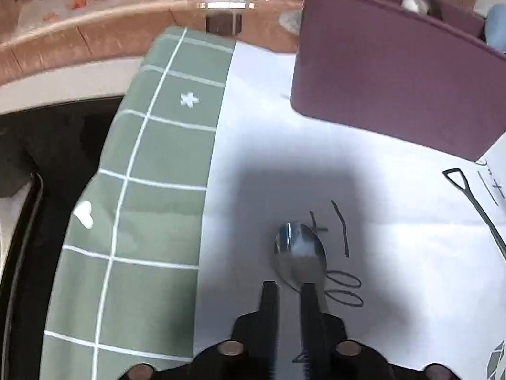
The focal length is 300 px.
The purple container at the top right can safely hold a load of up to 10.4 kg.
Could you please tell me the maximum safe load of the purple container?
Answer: 10.4 kg
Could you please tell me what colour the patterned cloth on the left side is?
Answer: Green with white lines
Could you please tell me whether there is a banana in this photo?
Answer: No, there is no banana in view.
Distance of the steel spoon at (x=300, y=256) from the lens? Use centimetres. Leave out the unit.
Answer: 15.5
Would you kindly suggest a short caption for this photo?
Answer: Robot gripper reaching for a spoon
